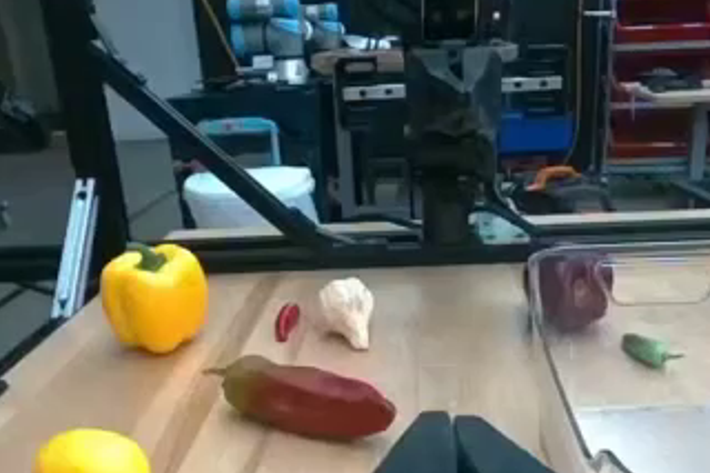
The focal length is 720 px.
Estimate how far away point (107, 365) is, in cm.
56.5
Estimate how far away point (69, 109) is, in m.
0.704
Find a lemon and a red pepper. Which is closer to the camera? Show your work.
Lemon: at (92, 467), depth ≈ 35.9 cm
Red pepper: at (309, 403), depth ≈ 44.7 cm
Compare the depths: 35.9 < 44.7
Closer to the camera: lemon
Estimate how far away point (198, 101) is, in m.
2.633
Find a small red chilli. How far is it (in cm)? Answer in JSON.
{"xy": [289, 314], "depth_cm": 62.6}
